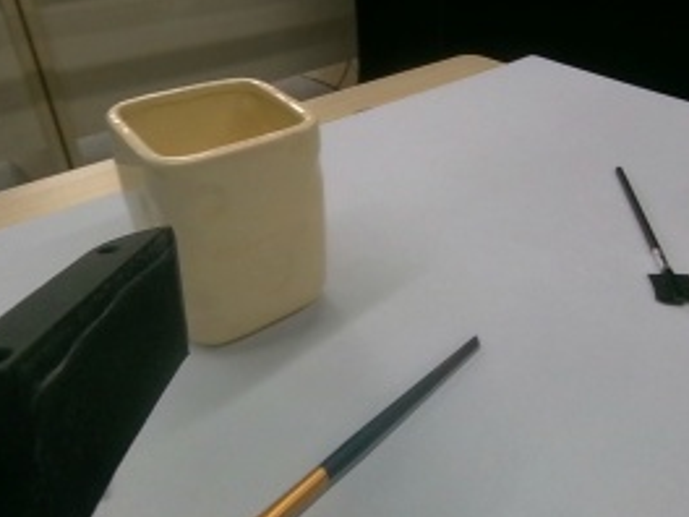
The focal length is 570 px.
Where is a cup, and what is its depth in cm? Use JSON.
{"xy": [220, 171], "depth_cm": 23.6}
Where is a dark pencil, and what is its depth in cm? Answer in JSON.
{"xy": [314, 484], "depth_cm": 22.3}
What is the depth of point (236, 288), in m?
0.270
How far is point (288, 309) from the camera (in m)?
0.302
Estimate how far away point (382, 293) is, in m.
0.327
